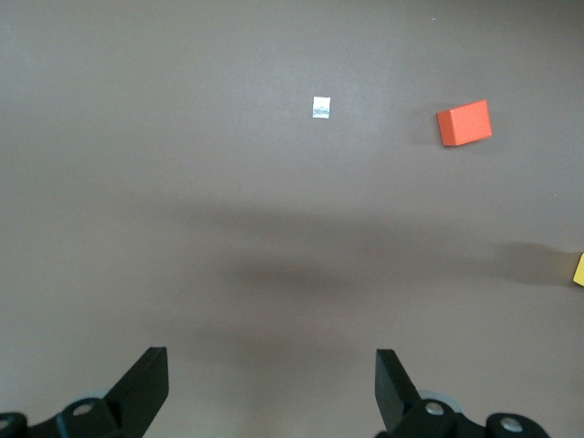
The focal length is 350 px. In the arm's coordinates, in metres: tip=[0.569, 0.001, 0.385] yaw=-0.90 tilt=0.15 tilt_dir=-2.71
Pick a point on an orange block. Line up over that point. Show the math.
Orange block: pixel (465, 123)
Where the gripper would land: (296, 205)
Error right in the picture ≈ 0.227 m
Error up in the picture ≈ 0.115 m
Picture right, in the arm's axes = (cos(yaw), sin(yaw)) = (cos(-0.90), sin(-0.90)) = (0.622, -0.783)
Picture up, in the arm's axes = (-sin(yaw), cos(yaw)) = (0.783, 0.622)
Move = error right · picture right + error up · picture up = 0.227 · (0.622, -0.783) + 0.115 · (0.783, 0.622) = (0.231, -0.106) m
Target = tip + move = (0.569, 0.001) + (0.231, -0.106) = (0.800, -0.105) m
Length of the move = √(0.231² + (-0.106)²) = 0.254 m
Lined up already (within 0.02 m)? 0.254 ≥ 0.02, so no
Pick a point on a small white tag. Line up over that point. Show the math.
Small white tag: pixel (321, 107)
Where the gripper would land: (296, 205)
Error right in the picture ≈ 0.039 m
Error up in the picture ≈ 0.144 m
Picture right, in the arm's axes = (cos(yaw), sin(yaw)) = (cos(-0.90), sin(-0.90)) = (0.622, -0.783)
Picture up, in the arm's axes = (-sin(yaw), cos(yaw)) = (0.783, 0.622)
Move = error right · picture right + error up · picture up = 0.039 · (0.622, -0.783) + 0.144 · (0.783, 0.622) = (0.137, 0.059) m
Target = tip + move = (0.569, 0.001) + (0.137, 0.059) = (0.706, 0.060) m
Length of the move = √(0.137² + 0.059²) = 0.149 m
Lined up already (within 0.02 m)? 0.149 ≥ 0.02, so no
